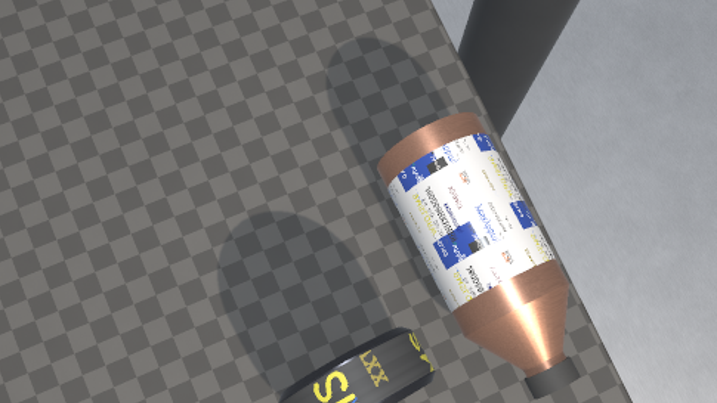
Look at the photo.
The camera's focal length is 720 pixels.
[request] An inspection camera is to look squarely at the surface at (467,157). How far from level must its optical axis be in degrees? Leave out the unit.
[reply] 77
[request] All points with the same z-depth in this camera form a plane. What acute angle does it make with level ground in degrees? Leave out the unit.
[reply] 17
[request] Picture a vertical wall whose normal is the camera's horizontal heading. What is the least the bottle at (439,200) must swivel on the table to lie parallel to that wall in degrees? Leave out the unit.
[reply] 64
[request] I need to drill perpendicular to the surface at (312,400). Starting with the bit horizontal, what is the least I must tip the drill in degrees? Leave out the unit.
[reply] 55
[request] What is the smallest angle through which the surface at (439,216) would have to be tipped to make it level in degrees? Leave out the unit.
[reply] 38
